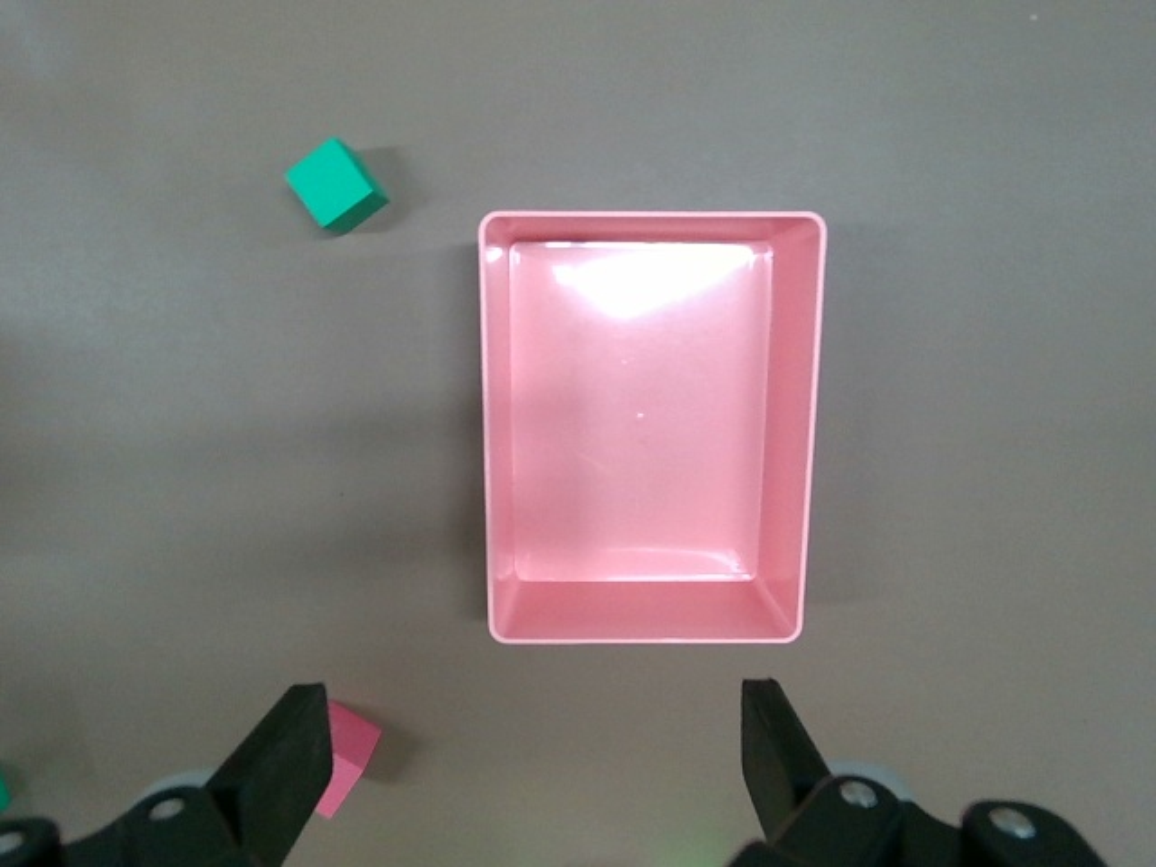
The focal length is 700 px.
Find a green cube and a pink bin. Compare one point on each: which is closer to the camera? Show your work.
Green cube: pixel (331, 181), depth: about 52.4 cm
Pink bin: pixel (652, 338), depth: about 59.1 cm
Comparison: 52.4 < 59.1
Answer: green cube
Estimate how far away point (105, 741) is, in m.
0.668
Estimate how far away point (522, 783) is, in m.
0.673
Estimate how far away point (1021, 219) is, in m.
0.571
